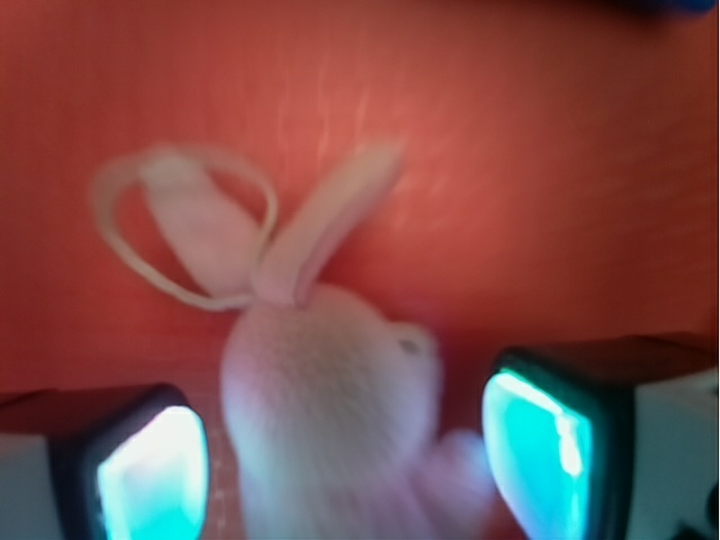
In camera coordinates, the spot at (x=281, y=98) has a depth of 4 inches.
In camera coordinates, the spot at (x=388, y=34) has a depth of 4 inches.
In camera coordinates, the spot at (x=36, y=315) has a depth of 4 inches.
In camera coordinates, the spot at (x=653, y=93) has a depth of 4 inches.
